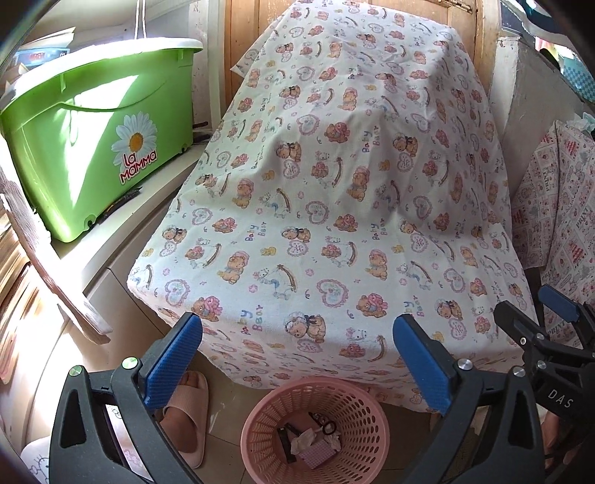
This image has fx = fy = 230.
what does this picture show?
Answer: a gripper's view of a cluttered indoor spot, with a patterned sheet draped over something, a green tub on the left and a pink basket on the floor.
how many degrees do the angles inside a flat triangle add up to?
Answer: they add up to 180 degrees.
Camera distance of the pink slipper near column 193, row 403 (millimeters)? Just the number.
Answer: 411
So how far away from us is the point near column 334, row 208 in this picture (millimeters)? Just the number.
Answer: 319
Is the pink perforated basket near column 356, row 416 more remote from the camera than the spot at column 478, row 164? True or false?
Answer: true
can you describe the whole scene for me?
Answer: a white sheet with a cute bear print is draped over something in the middle of the room, with a wooden panel behind it. a bright green tub with a daisy on it sits on a ledge to the left, and a pink basket holding a few small items is on the floor in front. black gripper arms with blue pads reach in from the bottom, and someone's foot in a slipper is visible too.
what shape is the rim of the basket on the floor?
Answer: round
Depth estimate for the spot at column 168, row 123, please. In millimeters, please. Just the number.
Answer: 364
